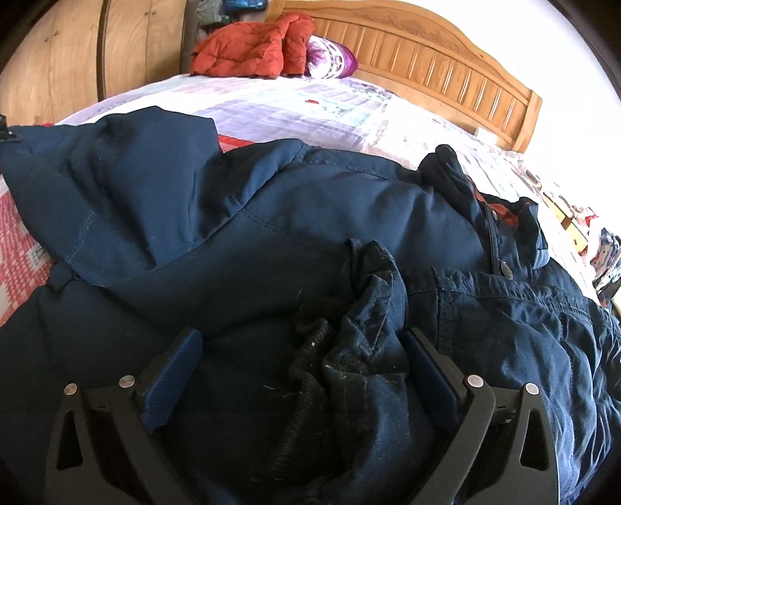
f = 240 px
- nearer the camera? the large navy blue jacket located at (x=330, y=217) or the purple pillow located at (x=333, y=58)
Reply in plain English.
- Of the large navy blue jacket located at (x=330, y=217) and the purple pillow located at (x=333, y=58), the one in front from the camera's view is the large navy blue jacket.
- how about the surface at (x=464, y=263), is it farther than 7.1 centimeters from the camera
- yes
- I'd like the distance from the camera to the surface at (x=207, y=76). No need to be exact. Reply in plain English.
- The camera sees the surface at (x=207, y=76) at a depth of 72 centimeters.
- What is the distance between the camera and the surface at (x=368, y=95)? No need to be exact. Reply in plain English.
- From the viewpoint of this photo, the surface at (x=368, y=95) is 86 centimeters away.
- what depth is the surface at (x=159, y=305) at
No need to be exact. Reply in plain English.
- The surface at (x=159, y=305) lies at roughly 10 centimeters from the camera.
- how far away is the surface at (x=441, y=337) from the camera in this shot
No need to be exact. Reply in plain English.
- In this image, the depth of the surface at (x=441, y=337) is roughly 10 centimeters.
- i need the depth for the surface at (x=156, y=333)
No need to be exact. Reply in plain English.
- Seen from the camera, the surface at (x=156, y=333) lies at a depth of 9 centimeters.
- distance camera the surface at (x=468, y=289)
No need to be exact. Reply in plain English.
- The estimated depth of the surface at (x=468, y=289) from the camera is 11 centimeters.
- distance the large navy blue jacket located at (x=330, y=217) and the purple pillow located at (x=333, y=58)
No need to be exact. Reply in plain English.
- The large navy blue jacket located at (x=330, y=217) and the purple pillow located at (x=333, y=58) sit about 121 centimeters from each other.
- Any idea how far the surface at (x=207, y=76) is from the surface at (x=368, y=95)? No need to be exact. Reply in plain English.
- The direct distance between the surface at (x=207, y=76) and the surface at (x=368, y=95) works out to 71 centimeters.
